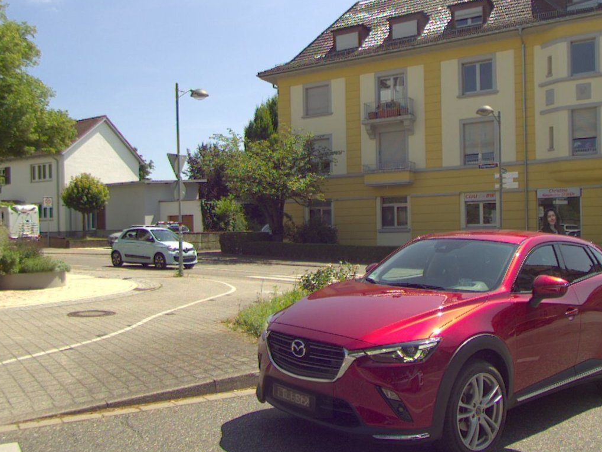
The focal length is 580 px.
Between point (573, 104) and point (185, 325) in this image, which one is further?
point (573, 104)

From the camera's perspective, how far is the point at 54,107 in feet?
92.5

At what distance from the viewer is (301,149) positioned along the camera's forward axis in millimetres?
30167

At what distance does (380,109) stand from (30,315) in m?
25.2

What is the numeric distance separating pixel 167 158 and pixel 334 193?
55.3 ft

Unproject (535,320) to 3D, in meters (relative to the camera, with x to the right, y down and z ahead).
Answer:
(1.83, 0.71, 4.60)

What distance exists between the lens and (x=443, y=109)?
30.4m

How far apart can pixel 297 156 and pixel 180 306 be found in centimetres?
2030

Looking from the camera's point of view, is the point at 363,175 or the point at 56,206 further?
the point at 56,206

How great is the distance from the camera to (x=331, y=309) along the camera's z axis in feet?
14.4

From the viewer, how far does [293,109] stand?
34.8m

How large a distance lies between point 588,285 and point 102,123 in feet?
158

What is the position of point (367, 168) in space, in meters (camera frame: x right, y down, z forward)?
(3.57, -2.99, 31.46)

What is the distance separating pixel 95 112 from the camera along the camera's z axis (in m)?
48.5

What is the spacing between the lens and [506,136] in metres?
28.9

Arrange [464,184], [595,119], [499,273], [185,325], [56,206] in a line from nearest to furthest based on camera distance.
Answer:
[499,273]
[185,325]
[595,119]
[464,184]
[56,206]

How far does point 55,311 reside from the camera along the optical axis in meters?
9.25

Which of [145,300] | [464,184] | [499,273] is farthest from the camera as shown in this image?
[464,184]

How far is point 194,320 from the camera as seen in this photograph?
8564 millimetres

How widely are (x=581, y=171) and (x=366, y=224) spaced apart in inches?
433

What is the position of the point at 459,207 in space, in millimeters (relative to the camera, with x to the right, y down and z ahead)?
(8154, -894, 30163)

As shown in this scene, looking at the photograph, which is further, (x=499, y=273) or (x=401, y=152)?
(x=401, y=152)

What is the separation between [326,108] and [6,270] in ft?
77.2
